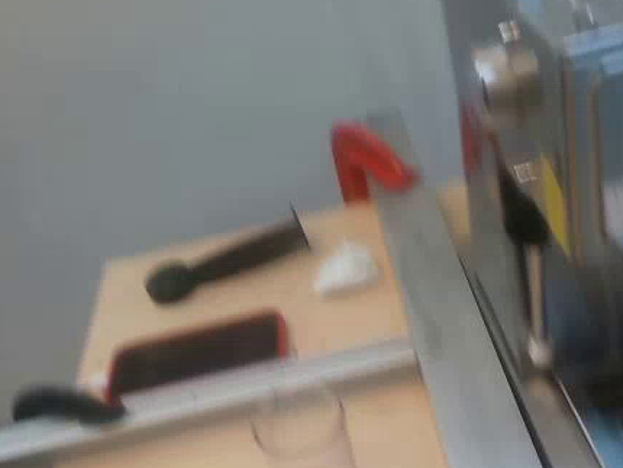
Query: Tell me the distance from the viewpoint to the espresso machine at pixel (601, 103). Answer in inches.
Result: The camera is 12.8 inches from the espresso machine at pixel (601, 103).
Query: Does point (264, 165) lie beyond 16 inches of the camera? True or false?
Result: True
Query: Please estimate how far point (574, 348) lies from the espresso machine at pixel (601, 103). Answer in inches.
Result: About 9.7 inches, straight-line.
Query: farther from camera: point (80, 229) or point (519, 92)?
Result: Point (80, 229) is further.
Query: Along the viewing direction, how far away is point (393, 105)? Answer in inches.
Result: Approximately 37.1 inches.
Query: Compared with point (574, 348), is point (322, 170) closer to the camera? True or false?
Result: False
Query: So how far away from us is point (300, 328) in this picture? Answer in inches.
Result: Roughly 28.4 inches from the viewpoint.
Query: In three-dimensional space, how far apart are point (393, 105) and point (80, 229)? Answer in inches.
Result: 15.6 inches or so.
